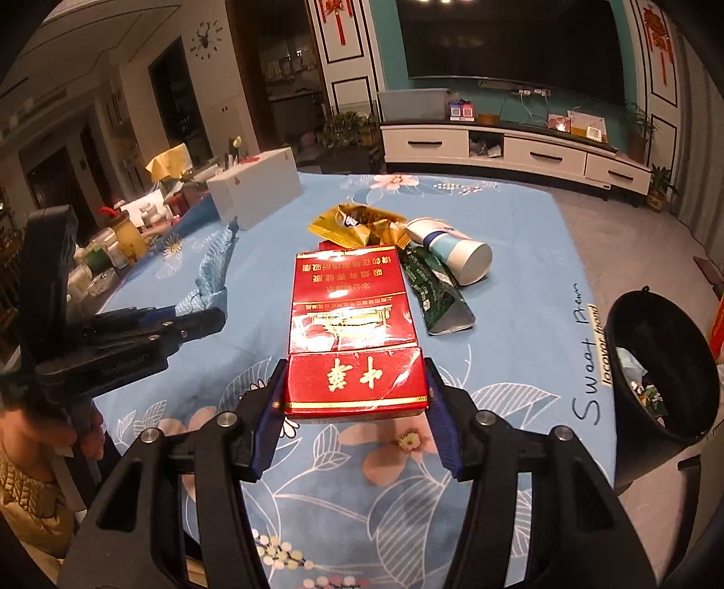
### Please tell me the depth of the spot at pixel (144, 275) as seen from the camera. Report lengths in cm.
48 centimetres

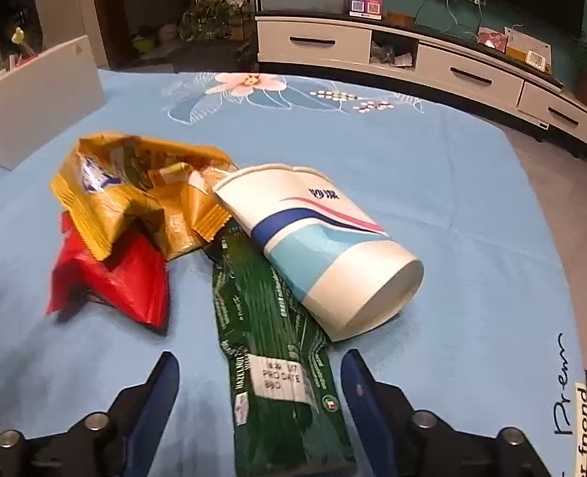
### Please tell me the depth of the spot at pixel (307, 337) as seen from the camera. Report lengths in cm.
12 centimetres

